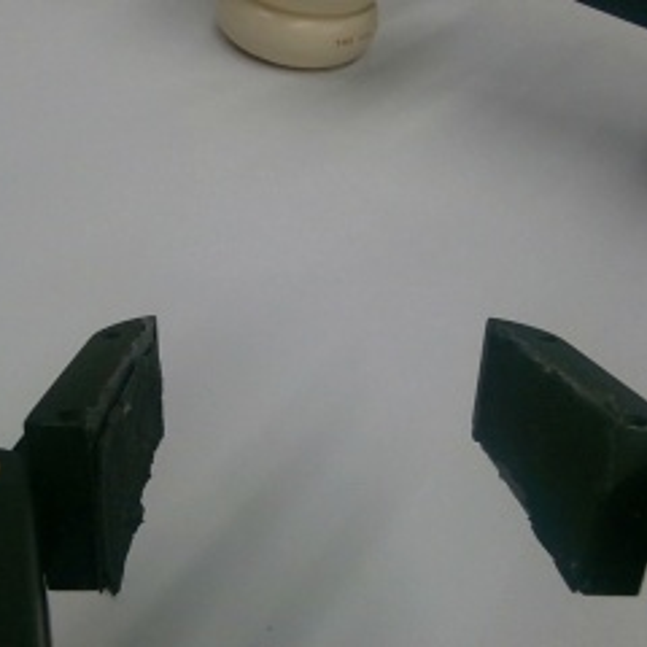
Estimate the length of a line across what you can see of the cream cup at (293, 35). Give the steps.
Real size ≈ 9.1 cm
Endpoints: (222, 35), (373, 35)
Size in pixels = 373 - 222 = 151 px
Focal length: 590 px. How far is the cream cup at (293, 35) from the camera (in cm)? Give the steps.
Distance = focal length × real size / size in pixels = 590 × 9.1 / 151 = 35.6 cm
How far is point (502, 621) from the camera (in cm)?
17.9
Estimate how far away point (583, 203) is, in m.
0.312
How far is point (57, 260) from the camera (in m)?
0.240
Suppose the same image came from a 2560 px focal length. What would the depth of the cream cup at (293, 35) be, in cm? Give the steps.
Distance = focal length × real size / size in pixels = 2560 × 9.1 / 151 = 154.3 cm
